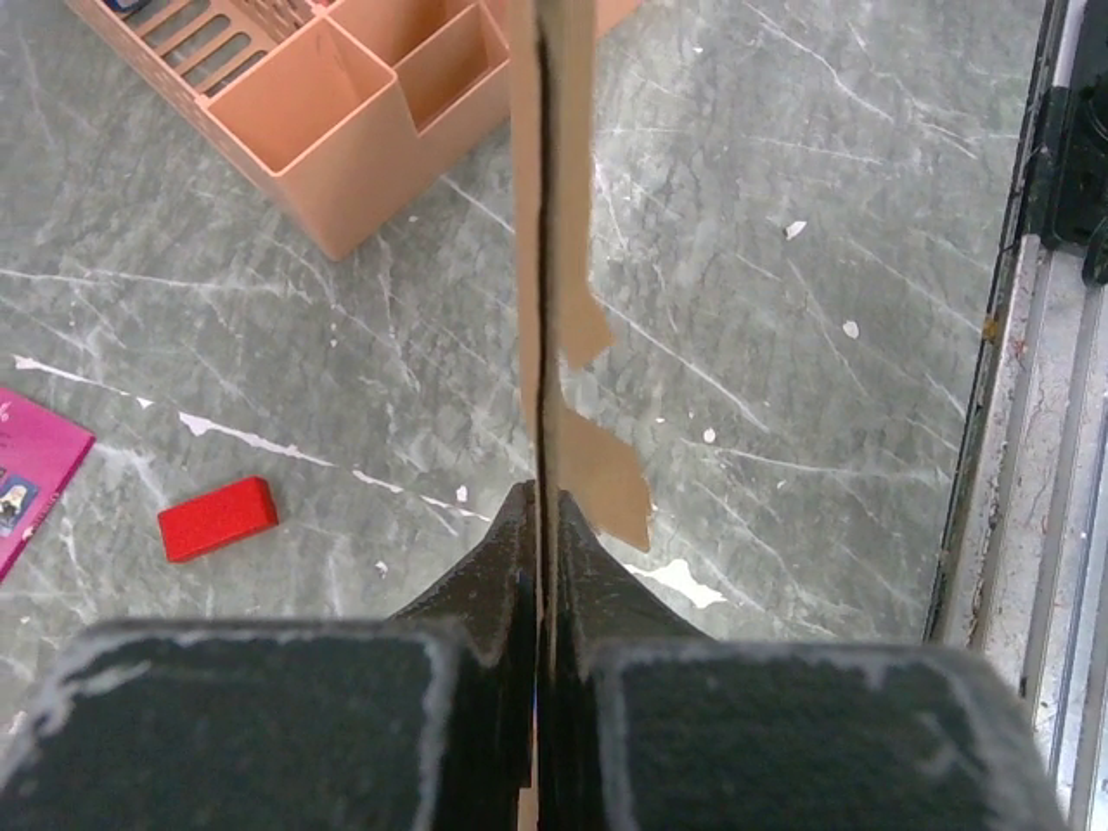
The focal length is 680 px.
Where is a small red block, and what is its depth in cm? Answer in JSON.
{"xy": [236, 511], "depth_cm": 36.6}
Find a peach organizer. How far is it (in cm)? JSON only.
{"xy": [418, 68], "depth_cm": 39.3}
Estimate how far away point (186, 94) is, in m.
0.360
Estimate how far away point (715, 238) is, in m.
0.413
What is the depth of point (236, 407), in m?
0.397
